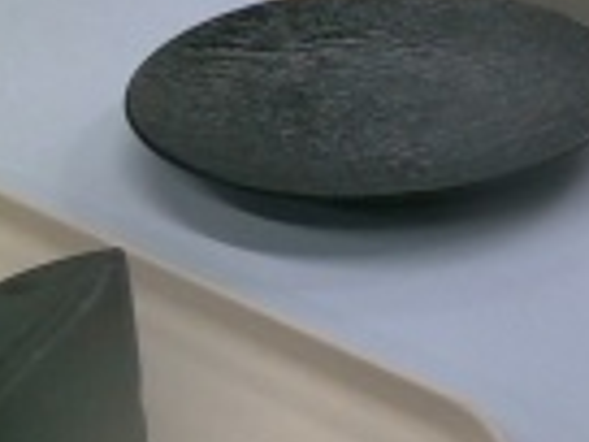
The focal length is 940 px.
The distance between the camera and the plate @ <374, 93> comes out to 42.0 centimetres.
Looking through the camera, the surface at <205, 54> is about 44.0 centimetres away.
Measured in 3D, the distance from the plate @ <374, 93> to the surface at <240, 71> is 6.1 centimetres.
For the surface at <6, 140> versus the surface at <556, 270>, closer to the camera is the surface at <556, 270>.
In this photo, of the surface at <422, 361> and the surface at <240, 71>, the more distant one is the surface at <240, 71>.
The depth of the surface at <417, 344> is 28.0 centimetres.
